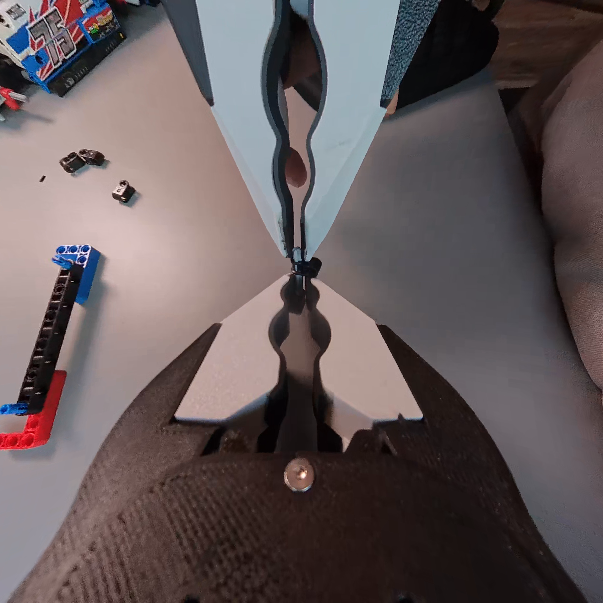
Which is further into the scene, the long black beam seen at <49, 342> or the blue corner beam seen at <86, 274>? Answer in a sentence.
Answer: Of the long black beam seen at <49, 342> and the blue corner beam seen at <86, 274>, the one farther from the camera is the blue corner beam.
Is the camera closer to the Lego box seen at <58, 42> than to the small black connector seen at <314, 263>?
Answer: nope
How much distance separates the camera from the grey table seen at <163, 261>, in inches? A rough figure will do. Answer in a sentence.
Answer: Measured from the camera, the grey table seen at <163, 261> is 7 in away.
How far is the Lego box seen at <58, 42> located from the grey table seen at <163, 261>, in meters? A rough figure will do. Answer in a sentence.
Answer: As the crow flies, the Lego box seen at <58, 42> to the grey table seen at <163, 261> is 0.24 m.
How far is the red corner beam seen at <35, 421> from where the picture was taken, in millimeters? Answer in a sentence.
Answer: From where the picture was taken, the red corner beam seen at <35, 421> is about 135 mm away.
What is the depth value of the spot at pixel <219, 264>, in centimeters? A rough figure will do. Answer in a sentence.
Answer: The spot at pixel <219, 264> has a depth from the camera of 17 cm.
